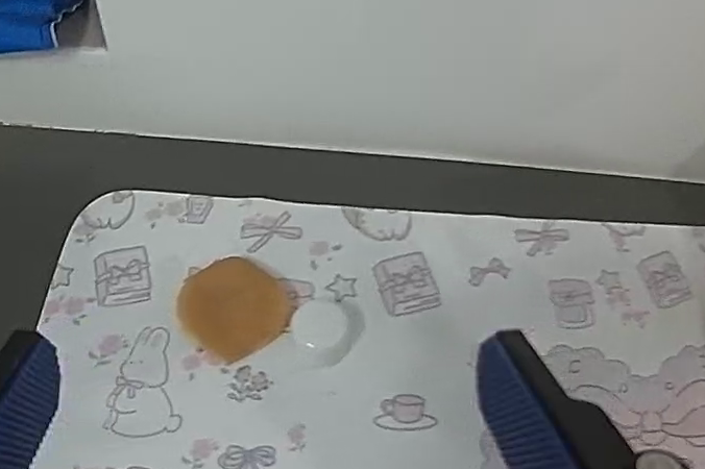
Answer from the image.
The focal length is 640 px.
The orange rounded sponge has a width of 0.064m.
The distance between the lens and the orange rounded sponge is 0.374m.
